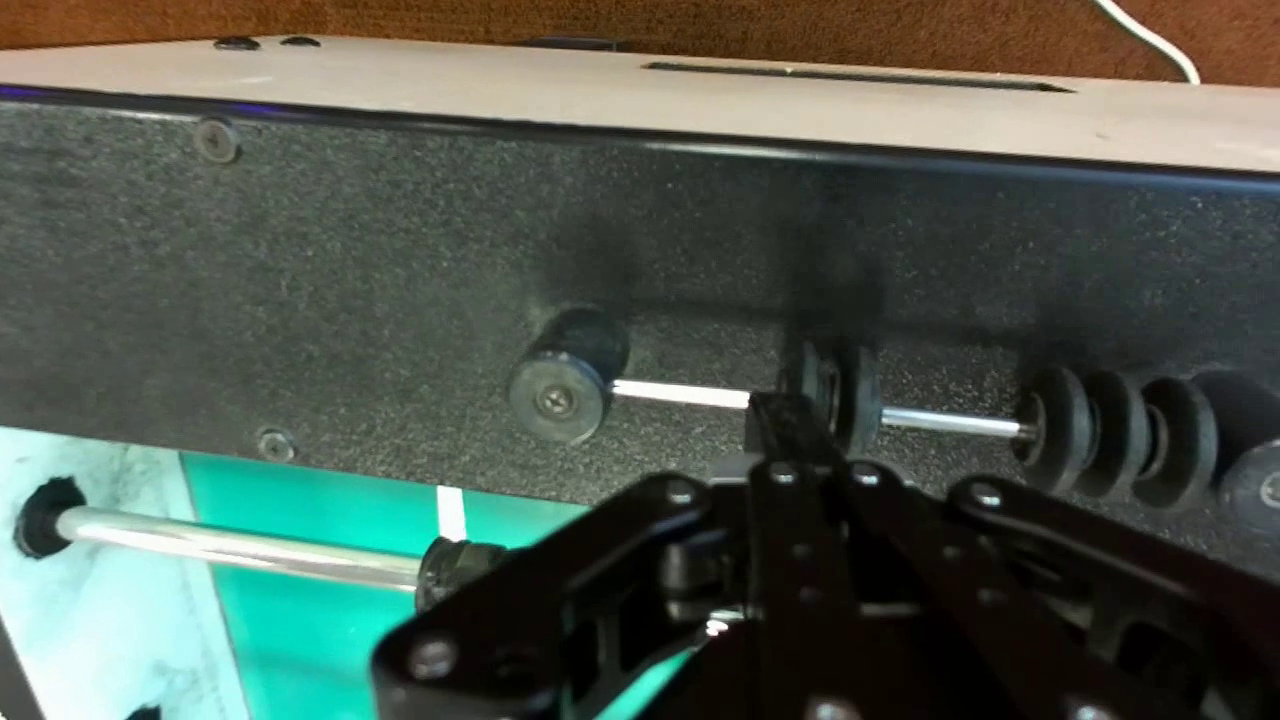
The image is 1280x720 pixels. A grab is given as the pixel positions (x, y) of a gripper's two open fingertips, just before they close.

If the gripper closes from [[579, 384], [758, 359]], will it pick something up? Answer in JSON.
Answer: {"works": false, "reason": "finger_hits_object"}

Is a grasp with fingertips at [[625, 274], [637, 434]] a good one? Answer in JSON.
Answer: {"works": true}

